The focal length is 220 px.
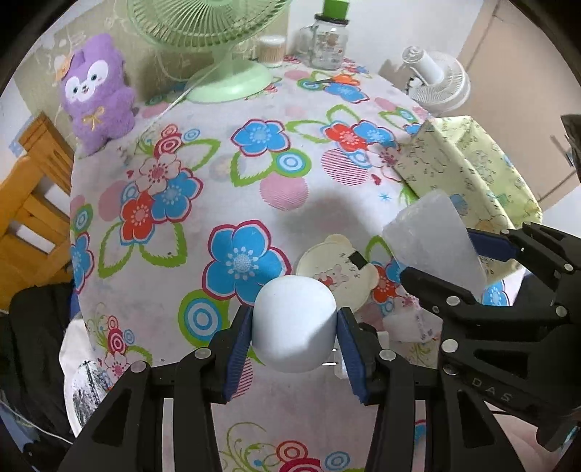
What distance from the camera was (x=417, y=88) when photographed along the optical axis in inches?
21.42

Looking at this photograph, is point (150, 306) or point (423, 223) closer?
point (423, 223)

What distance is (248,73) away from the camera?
0.311 metres

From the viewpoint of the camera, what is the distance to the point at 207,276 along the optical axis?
0.673 ft

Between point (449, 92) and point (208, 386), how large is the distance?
91.8 centimetres

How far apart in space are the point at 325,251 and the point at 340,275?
2.7 centimetres

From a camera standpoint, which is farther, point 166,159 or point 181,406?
point 166,159

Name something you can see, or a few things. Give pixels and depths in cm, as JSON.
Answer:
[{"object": "white rounded cap", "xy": [293, 329], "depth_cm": 10.7}]

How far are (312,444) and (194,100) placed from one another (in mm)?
517

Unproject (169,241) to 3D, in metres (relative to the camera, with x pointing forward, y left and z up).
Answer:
(0.214, 0.133, 0.013)

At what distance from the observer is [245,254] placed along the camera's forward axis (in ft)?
0.707

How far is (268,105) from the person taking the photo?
0.991 ft

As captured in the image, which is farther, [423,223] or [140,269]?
[140,269]

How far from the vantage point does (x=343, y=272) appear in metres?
0.208

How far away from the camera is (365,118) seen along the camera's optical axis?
0.309 meters

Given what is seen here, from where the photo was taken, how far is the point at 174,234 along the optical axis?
0.712 ft

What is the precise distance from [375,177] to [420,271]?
183 millimetres

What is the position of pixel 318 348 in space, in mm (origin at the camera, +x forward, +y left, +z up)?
(107, -13, -49)
